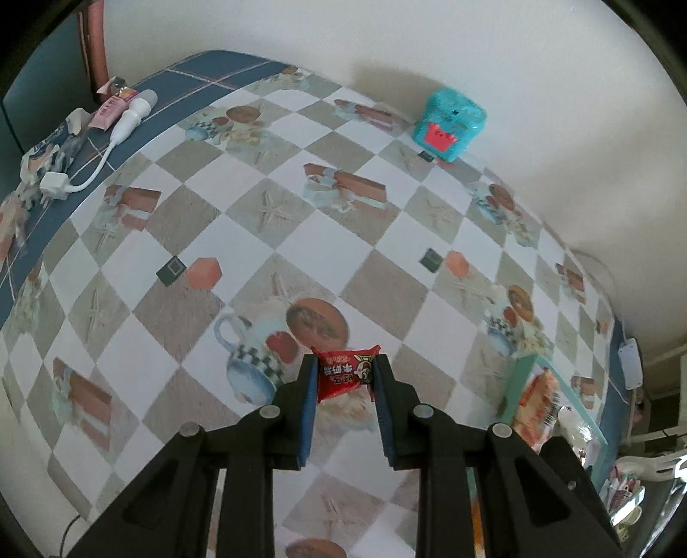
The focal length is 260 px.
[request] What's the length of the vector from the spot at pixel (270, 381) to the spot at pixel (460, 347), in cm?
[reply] approximately 17.3 cm
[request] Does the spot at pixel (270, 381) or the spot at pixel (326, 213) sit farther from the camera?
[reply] the spot at pixel (326, 213)
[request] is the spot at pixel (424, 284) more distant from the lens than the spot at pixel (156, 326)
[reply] yes
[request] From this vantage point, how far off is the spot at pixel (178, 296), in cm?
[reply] approximately 18.8 cm
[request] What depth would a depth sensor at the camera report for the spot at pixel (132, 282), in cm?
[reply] approximately 18.0 cm
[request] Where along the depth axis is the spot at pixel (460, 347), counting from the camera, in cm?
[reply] approximately 23.1 cm
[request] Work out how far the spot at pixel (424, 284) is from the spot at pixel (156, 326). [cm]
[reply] approximately 24.2 cm
